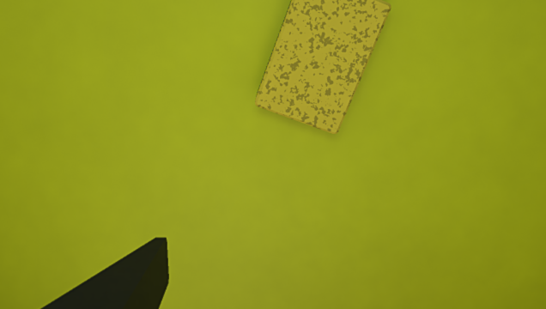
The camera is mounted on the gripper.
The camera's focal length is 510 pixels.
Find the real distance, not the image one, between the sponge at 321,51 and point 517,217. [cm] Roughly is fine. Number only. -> 25
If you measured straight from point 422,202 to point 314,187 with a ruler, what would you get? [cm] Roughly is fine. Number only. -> 10
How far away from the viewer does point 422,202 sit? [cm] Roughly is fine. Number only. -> 46
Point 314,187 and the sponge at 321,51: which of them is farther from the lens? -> point 314,187
